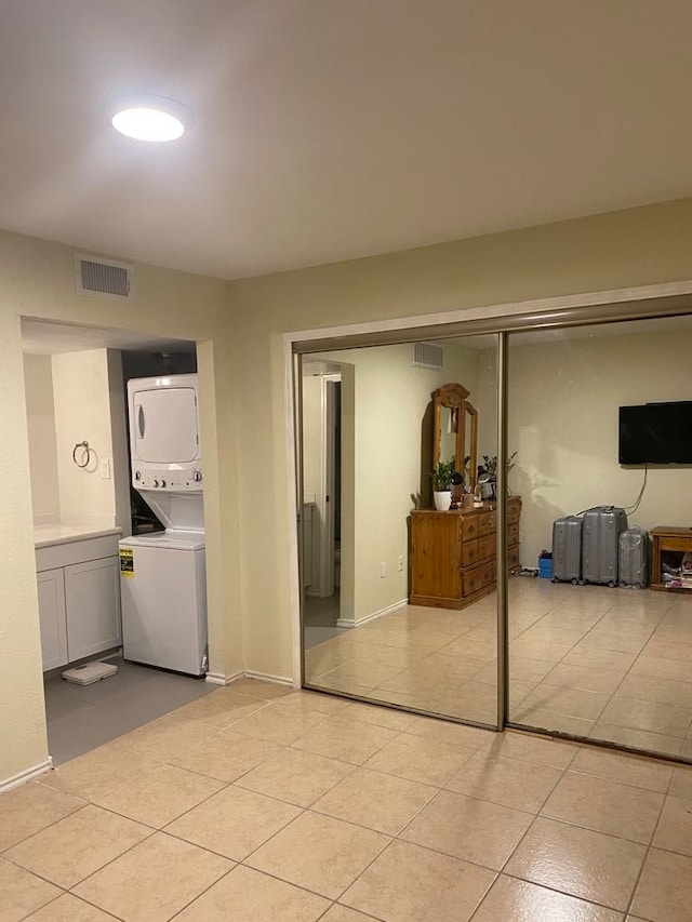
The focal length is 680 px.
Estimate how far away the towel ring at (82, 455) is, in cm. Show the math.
Edges: (82, 441), (81, 469)
Real span ≈ 20.4 cm
Apparent span = √((82 − 81)² + (469 − 441)²) = 28 px
Distance = focal length × real span ÷ apparent span = 680 × 20.4 ÷ 28 = 495.4 cm
